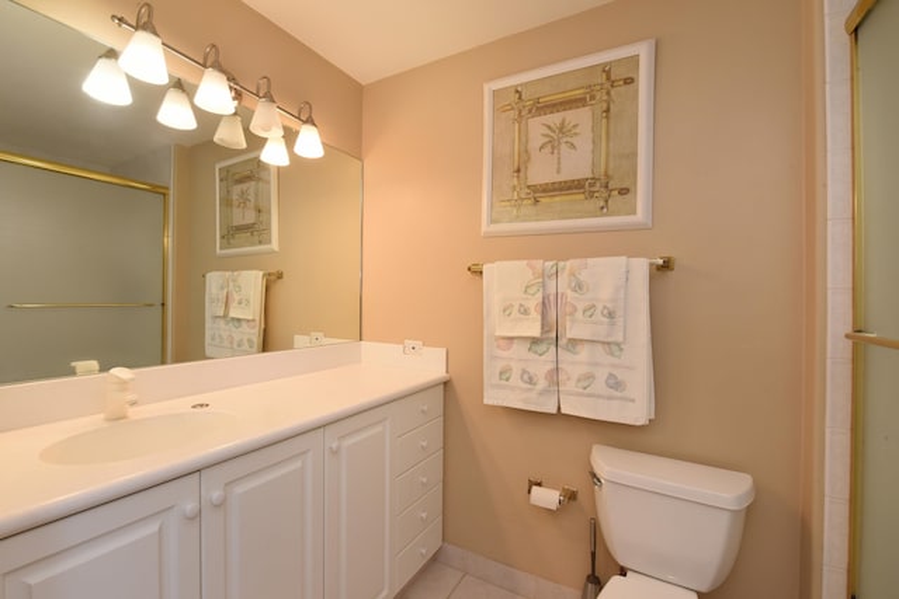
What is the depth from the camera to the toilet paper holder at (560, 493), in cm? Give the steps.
Edges: (527, 487), (577, 499)
True size across the view ≈ 20.1 cm
Size in pixels = √((577 − 527)² + (499 − 487)²) = 51 px
Focal length ≈ 370 px
Depth = focal length × true size ÷ size in pixels = 370 × 20.1 ÷ 51 = 145.8 cm
